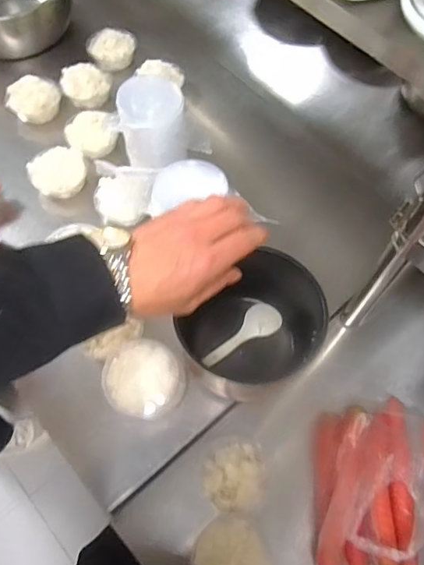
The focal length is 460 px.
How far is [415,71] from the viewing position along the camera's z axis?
1.077 m

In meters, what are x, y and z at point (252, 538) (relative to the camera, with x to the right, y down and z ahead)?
(0.056, 0.355, 0.625)

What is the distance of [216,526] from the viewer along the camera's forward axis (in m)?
0.633

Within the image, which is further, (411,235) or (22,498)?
(22,498)

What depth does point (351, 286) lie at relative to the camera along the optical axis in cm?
108.6

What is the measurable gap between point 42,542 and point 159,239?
134.3 centimetres

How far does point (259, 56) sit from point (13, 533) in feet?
5.023

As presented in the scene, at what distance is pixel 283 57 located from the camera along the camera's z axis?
1282 millimetres

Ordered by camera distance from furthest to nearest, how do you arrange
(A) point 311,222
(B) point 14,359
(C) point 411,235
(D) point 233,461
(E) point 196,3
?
(E) point 196,3
(A) point 311,222
(D) point 233,461
(C) point 411,235
(B) point 14,359

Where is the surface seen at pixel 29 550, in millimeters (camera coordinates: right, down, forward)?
(-530, 779, 1333)

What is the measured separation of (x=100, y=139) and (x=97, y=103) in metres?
0.148

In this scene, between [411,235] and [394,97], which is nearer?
[411,235]

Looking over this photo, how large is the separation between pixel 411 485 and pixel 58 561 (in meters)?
1.148

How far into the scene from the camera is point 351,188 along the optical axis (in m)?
1.082

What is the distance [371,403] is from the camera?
2.441 feet

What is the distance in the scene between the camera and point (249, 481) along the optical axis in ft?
2.216

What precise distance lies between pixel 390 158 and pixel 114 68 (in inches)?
25.96

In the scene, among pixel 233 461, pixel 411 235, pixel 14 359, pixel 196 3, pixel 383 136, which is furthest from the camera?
pixel 196 3

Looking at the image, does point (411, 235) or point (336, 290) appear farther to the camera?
point (336, 290)

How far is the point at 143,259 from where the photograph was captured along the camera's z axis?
36.5 centimetres

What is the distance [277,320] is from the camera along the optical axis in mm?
805

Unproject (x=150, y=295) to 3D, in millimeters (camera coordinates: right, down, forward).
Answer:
(-47, 11, 360)

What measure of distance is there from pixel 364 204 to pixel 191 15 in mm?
775
